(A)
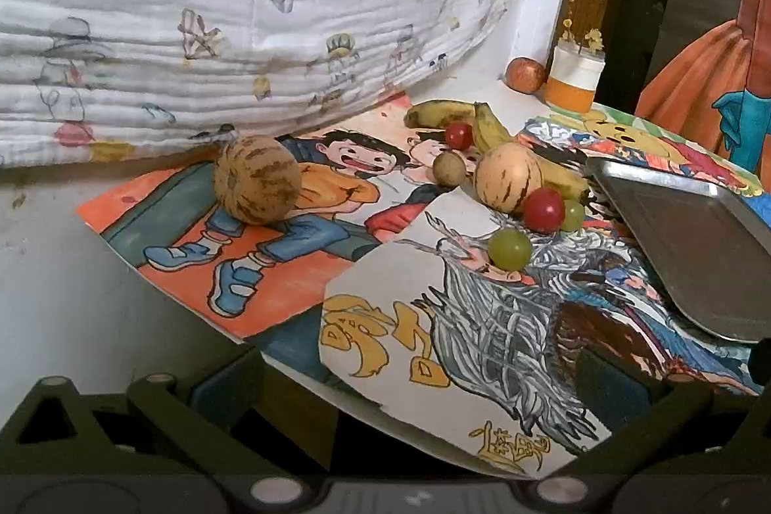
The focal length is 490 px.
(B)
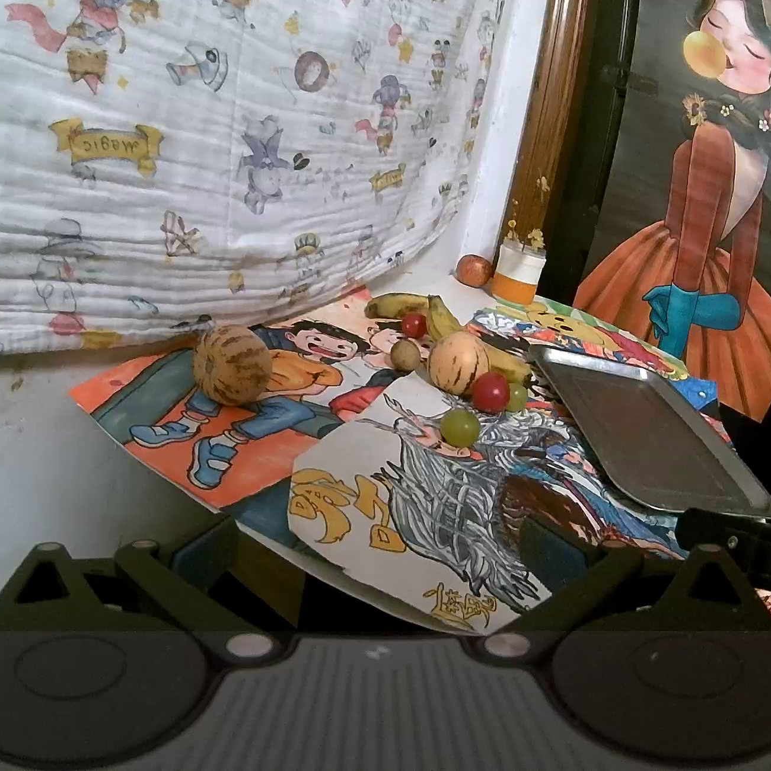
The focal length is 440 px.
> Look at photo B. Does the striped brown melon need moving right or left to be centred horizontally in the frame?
right
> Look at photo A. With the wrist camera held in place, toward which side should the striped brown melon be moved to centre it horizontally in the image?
right
